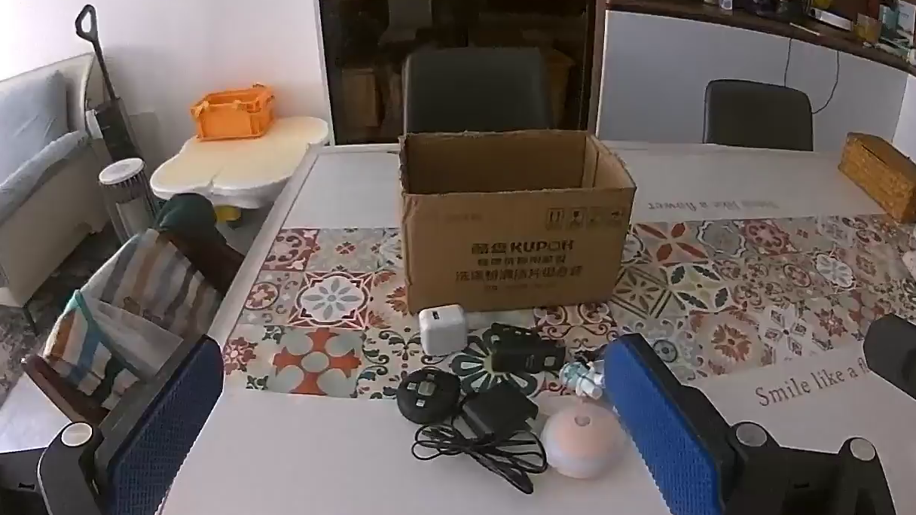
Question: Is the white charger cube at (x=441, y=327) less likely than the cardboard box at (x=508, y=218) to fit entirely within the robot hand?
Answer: no

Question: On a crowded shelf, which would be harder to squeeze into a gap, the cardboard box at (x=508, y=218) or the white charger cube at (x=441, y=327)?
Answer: the cardboard box

